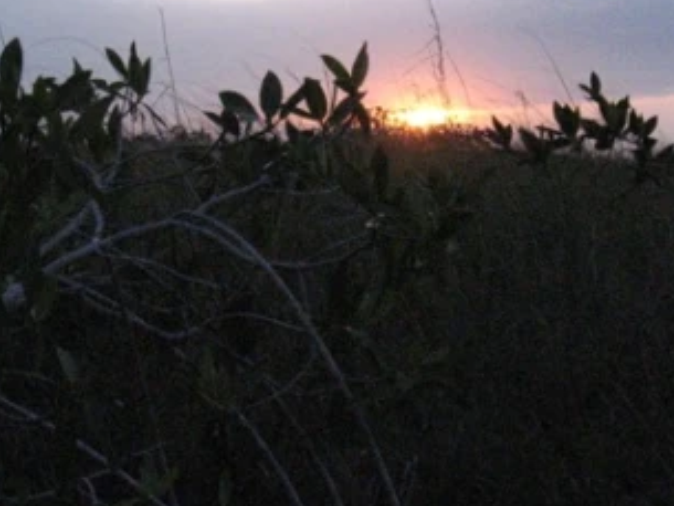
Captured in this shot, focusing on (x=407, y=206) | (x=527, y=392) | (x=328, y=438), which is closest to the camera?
(x=407, y=206)

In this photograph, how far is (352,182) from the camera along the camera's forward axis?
265 centimetres

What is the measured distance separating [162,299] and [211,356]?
703 millimetres

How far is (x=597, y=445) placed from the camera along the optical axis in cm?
356

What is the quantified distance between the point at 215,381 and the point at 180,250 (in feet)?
2.96

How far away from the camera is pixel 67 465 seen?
8.85 feet

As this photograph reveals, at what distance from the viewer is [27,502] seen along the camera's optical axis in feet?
7.06

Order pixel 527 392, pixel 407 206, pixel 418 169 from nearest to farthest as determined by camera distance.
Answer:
pixel 407 206 < pixel 527 392 < pixel 418 169

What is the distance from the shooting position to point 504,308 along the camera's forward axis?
4.19m

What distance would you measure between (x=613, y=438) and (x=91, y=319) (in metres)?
1.54

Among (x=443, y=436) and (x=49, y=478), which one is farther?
(x=443, y=436)

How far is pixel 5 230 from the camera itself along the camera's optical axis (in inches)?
75.7

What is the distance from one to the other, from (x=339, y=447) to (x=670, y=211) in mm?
3131

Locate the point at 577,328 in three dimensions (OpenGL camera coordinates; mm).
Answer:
(763, -238, -4187)

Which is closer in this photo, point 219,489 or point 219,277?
point 219,489

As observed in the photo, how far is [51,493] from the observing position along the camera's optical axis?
7.13ft

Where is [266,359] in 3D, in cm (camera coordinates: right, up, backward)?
(-16, -24, -296)

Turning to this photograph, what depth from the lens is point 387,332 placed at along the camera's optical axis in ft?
12.7

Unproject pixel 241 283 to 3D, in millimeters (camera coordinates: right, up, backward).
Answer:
(-249, -81, -3430)

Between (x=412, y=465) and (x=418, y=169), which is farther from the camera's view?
(x=418, y=169)

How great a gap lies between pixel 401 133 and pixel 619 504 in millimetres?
5682

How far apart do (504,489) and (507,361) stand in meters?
0.68

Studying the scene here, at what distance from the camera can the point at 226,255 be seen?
3524 mm
